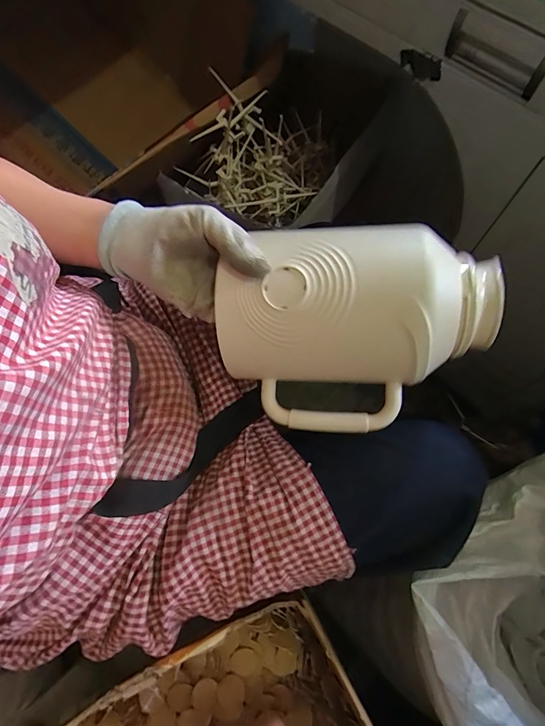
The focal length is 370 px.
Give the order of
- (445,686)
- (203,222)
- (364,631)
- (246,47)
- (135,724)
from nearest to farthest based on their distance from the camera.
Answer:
1. (203,222)
2. (445,686)
3. (135,724)
4. (364,631)
5. (246,47)

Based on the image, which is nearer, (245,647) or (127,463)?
(127,463)

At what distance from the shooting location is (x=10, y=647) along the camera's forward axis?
13.81 inches

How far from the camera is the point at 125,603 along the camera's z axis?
330 mm

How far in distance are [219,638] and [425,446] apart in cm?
28.0

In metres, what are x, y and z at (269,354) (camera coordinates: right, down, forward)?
(-0.002, -0.007, 0.304)

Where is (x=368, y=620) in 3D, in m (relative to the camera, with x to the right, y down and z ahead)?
(0.155, 0.417, 0.603)

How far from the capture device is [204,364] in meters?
0.410

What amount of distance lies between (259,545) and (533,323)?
50.5 cm

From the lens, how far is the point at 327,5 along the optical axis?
1.595 feet

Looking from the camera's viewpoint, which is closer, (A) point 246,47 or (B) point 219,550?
(B) point 219,550

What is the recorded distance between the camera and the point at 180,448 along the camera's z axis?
35.5 cm

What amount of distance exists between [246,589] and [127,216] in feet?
1.137

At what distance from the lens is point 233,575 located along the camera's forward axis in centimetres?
34.3

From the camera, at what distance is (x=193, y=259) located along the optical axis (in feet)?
0.996

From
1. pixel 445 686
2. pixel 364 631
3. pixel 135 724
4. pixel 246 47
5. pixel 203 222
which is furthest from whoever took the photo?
pixel 246 47

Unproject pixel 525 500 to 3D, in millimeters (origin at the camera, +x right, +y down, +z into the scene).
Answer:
(295, 161, 434)

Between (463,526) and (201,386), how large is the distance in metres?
0.284

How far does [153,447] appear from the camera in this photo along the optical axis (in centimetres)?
33.9

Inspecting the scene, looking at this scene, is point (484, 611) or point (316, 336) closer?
point (316, 336)

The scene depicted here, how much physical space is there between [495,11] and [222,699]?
2.562 ft

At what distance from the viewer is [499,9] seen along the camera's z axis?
35.6 cm

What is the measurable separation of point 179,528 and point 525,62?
1.844 ft
